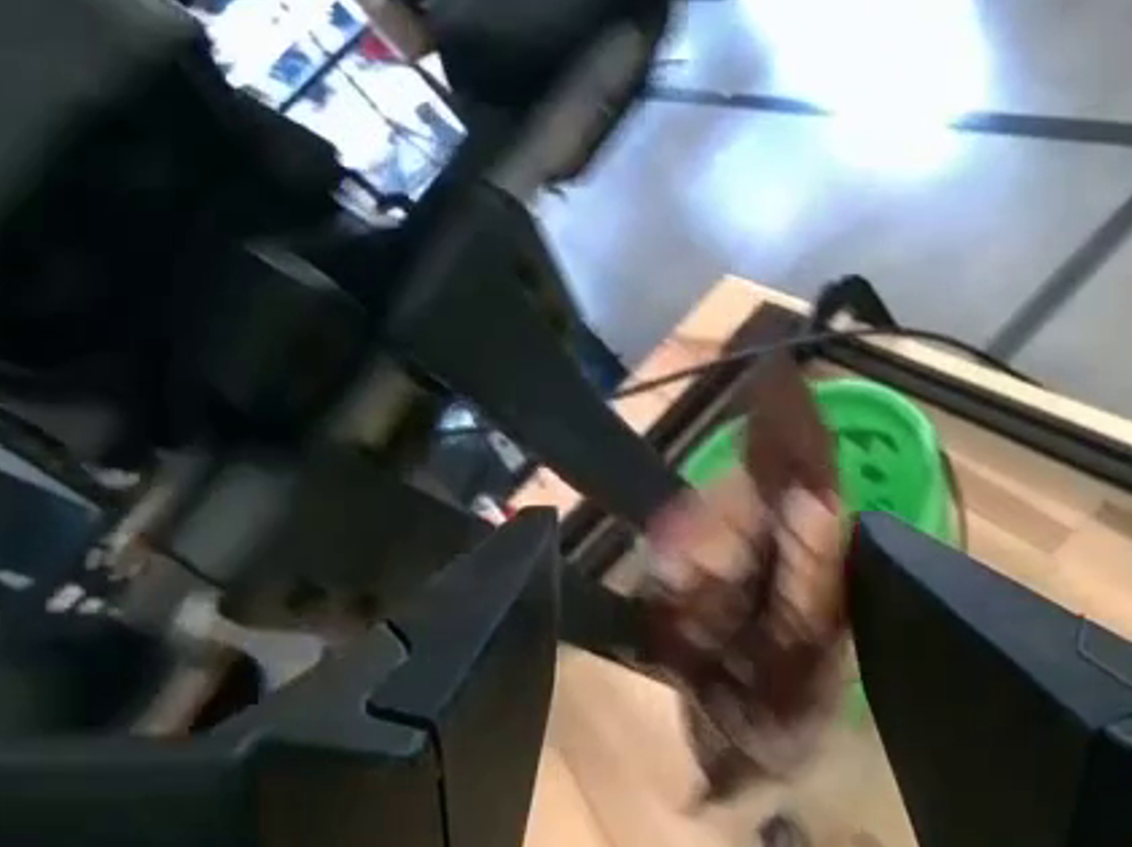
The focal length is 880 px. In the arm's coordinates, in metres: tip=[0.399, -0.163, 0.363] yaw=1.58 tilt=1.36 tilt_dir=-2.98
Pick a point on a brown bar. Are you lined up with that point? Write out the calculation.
Brown bar: pixel (756, 576)
Where the gripper would land, going straight down: (726, 556)
Offset right in the picture ≈ 0.003 m
Offset up in the picture ≈ -0.004 m
Picture right, in the arm's axes = (cos(yaw), sin(yaw)) = (cos(1.58), sin(1.58)) = (-0.009, 1.000)
Picture up, in the arm's axes = (-sin(yaw), cos(yaw)) = (-1.000, -0.009)
Move = offset right × picture right + offset up × picture up = 0.003 × (-0.009, 1.000) + (-0.004) × (-1.000, -0.009) = (0.004, 0.003) m
Target = tip + move = (0.399, -0.163) + (0.004, 0.003) = (0.403, -0.160) m
Length of the move = √(0.004² + 0.003²) = 0.005 m
Lined up (within 0.02 m)? 0.005 < 0.02, so yes
